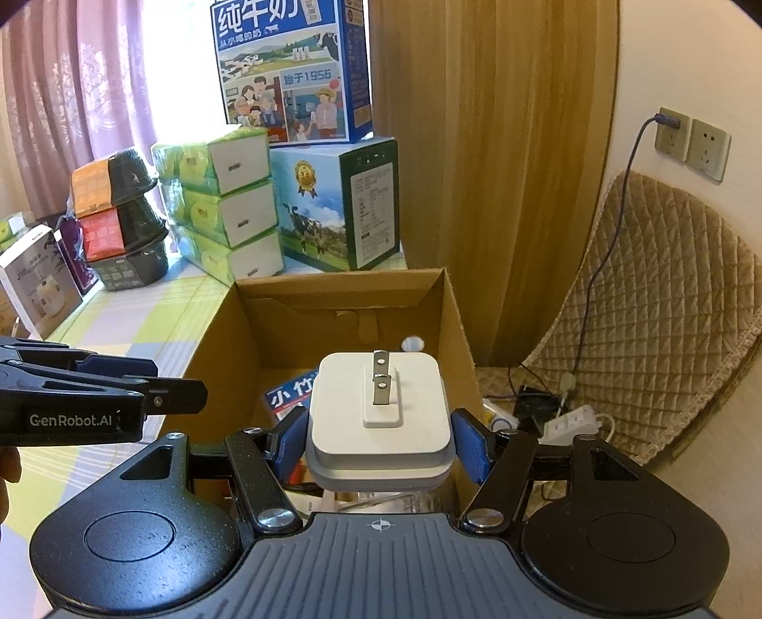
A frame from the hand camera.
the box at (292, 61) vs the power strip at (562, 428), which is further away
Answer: power strip
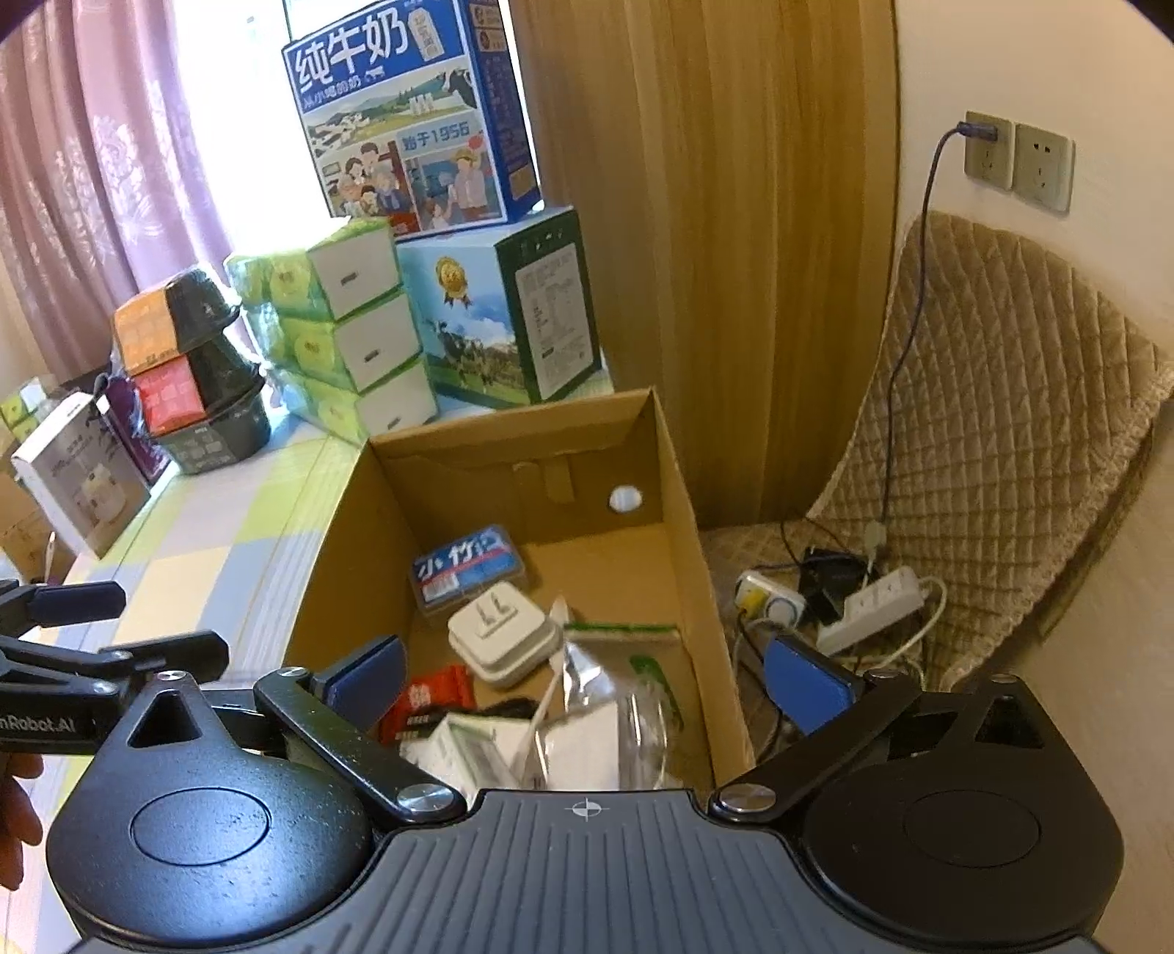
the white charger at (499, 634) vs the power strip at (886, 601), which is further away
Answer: power strip
